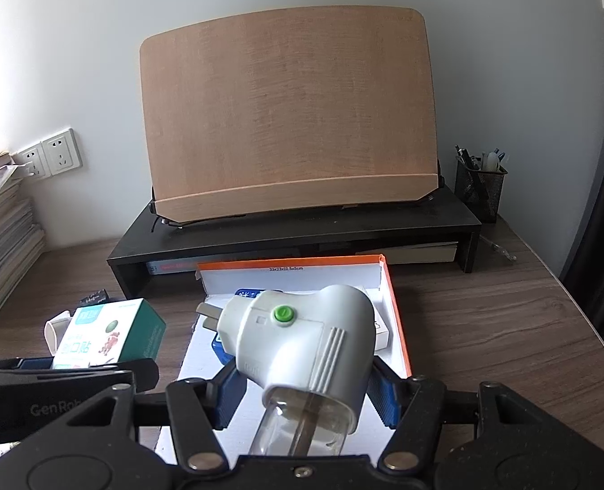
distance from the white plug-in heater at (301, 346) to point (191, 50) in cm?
42.5 cm
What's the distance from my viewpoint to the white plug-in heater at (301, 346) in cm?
10.5 cm
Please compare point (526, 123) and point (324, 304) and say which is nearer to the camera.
Point (324, 304)
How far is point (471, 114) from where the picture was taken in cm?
50.8 cm
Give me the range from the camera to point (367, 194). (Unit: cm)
41.8 cm
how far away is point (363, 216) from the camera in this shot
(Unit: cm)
41.0 cm
